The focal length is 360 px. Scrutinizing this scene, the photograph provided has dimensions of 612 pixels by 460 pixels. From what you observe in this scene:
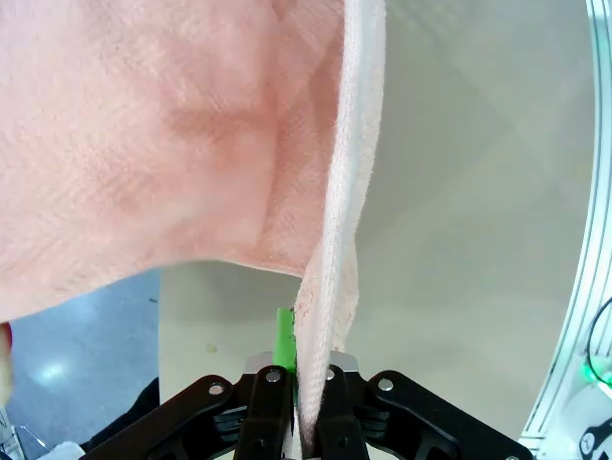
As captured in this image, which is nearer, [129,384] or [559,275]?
[559,275]

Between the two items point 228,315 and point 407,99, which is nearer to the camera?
point 407,99

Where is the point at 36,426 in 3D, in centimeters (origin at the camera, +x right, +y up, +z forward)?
(-228.5, -166.2, 214.4)

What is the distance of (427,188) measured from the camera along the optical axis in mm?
428

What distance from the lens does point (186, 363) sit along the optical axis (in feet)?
1.790

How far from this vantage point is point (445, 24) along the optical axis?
1.306 ft

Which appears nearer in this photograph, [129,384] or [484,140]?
[484,140]

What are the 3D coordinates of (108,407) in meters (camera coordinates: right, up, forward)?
(-1.205, -1.082, 1.815)

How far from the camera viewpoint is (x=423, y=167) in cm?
42.7

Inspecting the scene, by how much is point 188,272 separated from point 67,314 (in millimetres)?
1857

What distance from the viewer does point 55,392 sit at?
197.0 cm

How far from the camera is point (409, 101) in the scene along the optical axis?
0.423 meters

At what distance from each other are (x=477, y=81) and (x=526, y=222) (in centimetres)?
18.6

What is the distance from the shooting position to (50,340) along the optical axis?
1.912 m

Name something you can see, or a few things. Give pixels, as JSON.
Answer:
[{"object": "towel", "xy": [183, 137]}]

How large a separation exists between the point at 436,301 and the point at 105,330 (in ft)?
6.131

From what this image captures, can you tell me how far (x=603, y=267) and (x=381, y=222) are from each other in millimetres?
439

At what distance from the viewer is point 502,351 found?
420mm
